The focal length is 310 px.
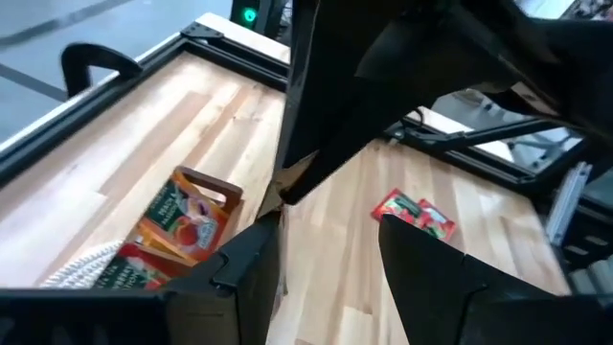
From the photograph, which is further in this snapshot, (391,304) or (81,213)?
(391,304)

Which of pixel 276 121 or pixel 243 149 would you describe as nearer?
pixel 243 149

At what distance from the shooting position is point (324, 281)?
34.9 centimetres

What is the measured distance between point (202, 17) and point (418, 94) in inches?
27.47

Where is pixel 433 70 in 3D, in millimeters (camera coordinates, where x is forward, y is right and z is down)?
(87, 35, -30)

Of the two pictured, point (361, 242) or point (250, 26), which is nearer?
point (361, 242)

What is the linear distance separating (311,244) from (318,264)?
0.026 metres

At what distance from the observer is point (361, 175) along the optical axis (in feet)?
1.614

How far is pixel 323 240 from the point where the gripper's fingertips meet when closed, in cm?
28.3

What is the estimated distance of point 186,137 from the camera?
422mm

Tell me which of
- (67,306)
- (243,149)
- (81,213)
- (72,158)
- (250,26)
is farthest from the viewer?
(250,26)

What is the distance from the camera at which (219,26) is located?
25.68 inches

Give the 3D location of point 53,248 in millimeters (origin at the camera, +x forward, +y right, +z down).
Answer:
(279, -233, 67)

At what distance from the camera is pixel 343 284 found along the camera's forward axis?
0.354 m

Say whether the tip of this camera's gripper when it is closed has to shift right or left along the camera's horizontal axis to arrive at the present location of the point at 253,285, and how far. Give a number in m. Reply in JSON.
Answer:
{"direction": "left", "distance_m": 0.022}

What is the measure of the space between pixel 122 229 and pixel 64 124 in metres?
0.152

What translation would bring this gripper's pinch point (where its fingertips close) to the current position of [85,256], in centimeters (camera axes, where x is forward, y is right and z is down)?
(16.8, -21.2, 5.4)

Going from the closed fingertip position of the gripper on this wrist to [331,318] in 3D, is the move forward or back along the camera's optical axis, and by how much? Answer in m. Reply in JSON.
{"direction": "forward", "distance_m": 0.213}

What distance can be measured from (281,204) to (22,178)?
0.348 meters

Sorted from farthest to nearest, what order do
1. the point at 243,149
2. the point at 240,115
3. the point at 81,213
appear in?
1. the point at 240,115
2. the point at 243,149
3. the point at 81,213

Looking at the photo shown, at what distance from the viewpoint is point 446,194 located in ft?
1.753

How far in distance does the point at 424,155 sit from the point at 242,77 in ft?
1.218

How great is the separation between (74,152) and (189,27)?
1.107 feet

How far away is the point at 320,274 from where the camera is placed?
1.157 ft

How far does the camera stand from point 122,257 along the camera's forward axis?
0.777 feet

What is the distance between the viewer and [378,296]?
1.178 feet

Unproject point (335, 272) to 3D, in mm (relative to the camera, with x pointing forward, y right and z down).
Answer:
(361, 32, 114)
